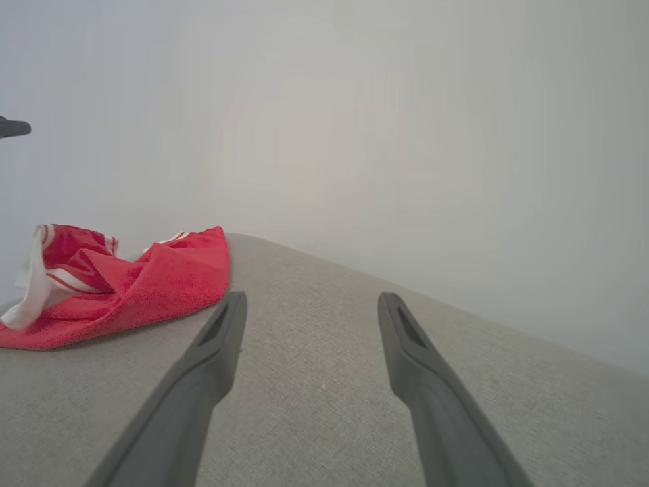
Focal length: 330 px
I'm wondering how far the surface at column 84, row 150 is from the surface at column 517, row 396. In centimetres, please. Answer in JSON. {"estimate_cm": 102.3}
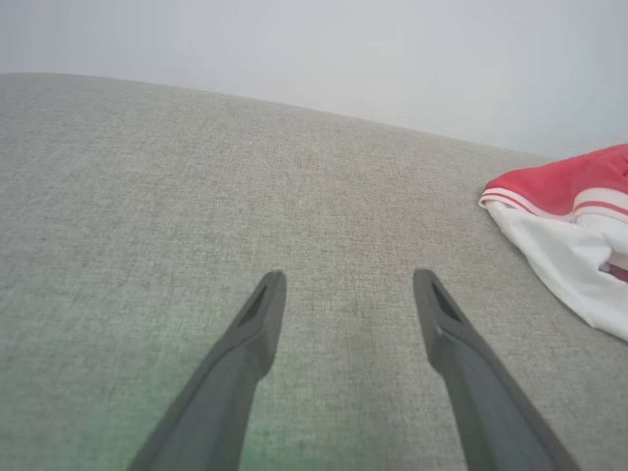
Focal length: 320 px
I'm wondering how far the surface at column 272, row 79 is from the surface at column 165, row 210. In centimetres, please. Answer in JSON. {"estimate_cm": 39.3}
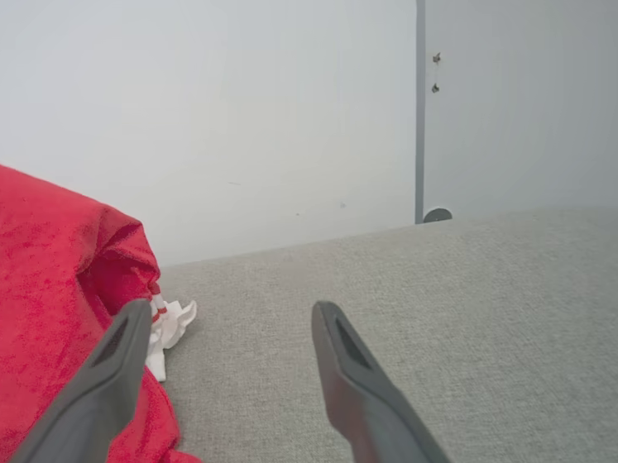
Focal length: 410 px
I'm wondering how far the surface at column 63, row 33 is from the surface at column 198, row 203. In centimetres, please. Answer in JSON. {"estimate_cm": 27.7}
